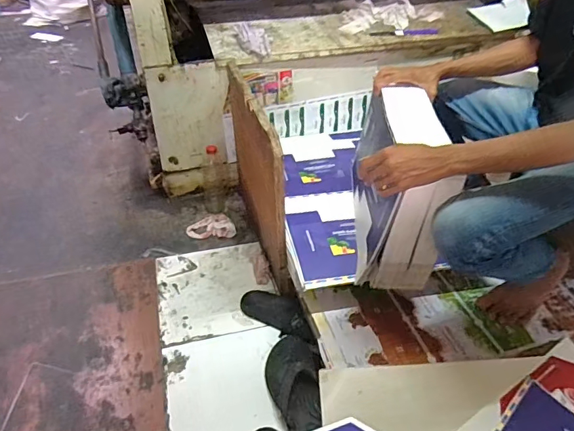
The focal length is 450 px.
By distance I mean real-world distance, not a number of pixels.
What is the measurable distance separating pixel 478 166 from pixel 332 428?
46.4 cm

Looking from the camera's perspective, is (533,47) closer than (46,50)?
Yes

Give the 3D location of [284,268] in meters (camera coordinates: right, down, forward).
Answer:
(-0.006, 0.126, 1.061)

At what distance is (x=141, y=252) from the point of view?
1.26 meters

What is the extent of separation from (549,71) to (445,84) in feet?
0.75

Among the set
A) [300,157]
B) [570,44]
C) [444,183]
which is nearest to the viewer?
[444,183]

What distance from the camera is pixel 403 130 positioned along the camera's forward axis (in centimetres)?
87.0

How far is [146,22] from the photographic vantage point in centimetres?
112.8

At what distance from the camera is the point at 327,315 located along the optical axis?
3.166ft

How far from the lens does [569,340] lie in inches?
37.09

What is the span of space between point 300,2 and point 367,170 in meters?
0.95

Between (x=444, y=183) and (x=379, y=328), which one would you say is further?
(x=379, y=328)

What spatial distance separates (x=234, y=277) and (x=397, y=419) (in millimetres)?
540

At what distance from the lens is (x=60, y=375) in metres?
0.95

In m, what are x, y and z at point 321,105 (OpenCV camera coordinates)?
(0.109, -0.349, 1.422)

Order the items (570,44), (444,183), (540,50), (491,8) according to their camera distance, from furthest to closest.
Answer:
(491,8) > (540,50) > (570,44) > (444,183)

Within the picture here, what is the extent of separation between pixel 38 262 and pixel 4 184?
1.378 ft

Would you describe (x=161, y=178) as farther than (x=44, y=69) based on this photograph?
No

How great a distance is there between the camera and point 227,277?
46.69 inches

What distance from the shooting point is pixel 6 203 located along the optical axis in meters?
1.41

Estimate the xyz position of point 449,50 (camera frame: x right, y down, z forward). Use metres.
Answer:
(0.510, -0.518, 1.411)

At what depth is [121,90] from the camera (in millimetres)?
1406

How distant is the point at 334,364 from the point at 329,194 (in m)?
0.46
